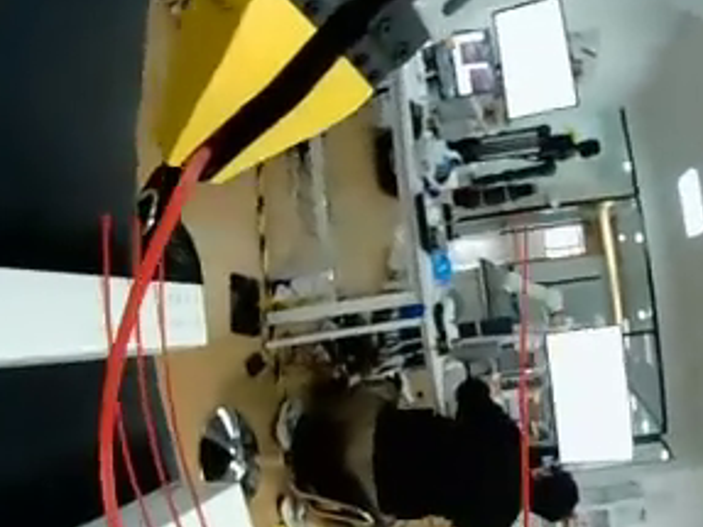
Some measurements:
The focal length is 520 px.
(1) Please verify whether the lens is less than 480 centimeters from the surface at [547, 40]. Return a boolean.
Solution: true
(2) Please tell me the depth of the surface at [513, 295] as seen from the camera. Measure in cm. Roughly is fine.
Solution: around 320 centimeters
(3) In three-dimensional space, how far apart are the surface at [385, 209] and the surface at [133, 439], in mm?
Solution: around 3643 millimeters
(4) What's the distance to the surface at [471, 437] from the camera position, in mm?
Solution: around 1517 millimeters
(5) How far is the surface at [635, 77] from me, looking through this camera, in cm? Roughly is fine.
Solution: around 461 centimeters
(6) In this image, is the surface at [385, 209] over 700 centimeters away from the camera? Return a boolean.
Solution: false
